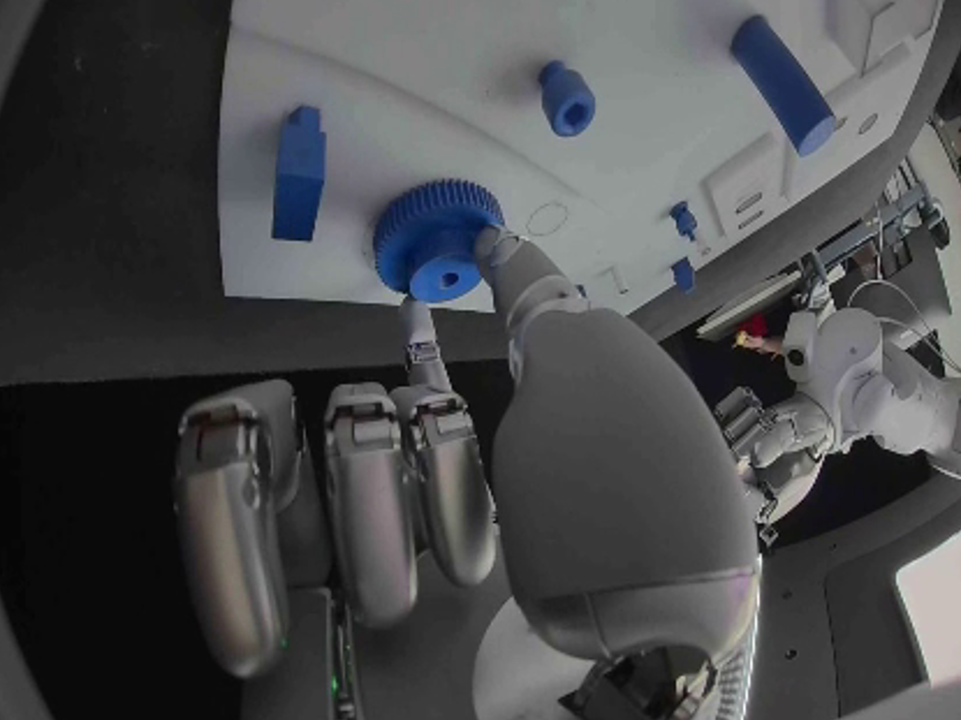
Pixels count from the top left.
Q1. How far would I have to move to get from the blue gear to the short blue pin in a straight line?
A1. 6.7cm

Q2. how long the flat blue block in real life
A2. 3.1cm

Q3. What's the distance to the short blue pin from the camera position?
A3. 6.6cm

